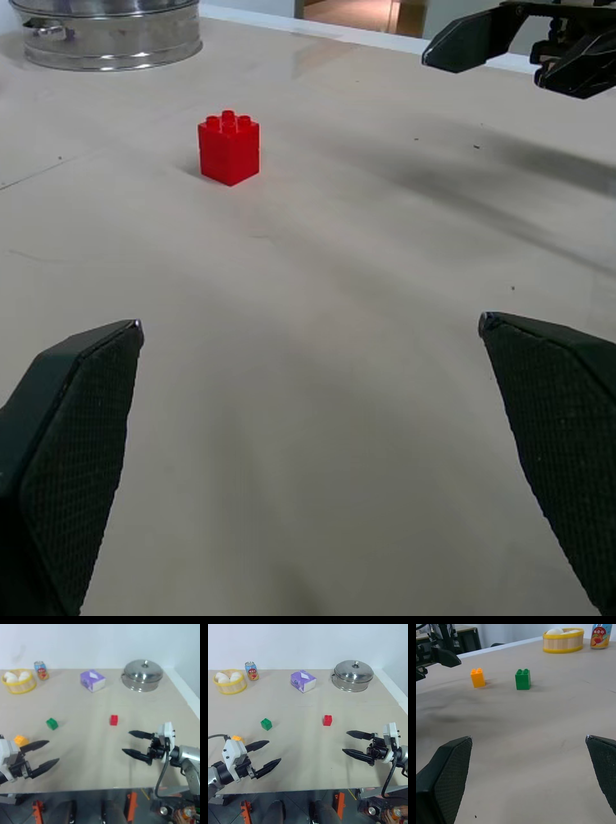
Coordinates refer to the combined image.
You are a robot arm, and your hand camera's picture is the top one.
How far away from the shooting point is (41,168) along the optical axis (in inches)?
13.69

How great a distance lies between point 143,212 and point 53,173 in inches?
3.53

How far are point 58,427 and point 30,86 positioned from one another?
1.774ft

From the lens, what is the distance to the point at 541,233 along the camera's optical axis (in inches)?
12.68

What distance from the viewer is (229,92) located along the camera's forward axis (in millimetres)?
500

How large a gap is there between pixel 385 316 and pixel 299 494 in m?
0.105

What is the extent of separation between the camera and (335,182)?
1.165 ft

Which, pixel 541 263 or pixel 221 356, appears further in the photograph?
pixel 541 263

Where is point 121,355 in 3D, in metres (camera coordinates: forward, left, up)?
(0.088, 0.033, -0.008)

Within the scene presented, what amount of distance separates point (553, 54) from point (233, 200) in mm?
203

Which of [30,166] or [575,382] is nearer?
[575,382]

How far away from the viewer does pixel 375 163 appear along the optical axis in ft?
1.258

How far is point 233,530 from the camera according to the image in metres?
0.160

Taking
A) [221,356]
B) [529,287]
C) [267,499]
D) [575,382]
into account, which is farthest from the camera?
[529,287]

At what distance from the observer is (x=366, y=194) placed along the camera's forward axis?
34.6 centimetres

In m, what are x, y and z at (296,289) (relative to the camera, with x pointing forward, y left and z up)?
(0.260, 0.006, 0.010)

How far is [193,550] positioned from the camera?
0.153 meters
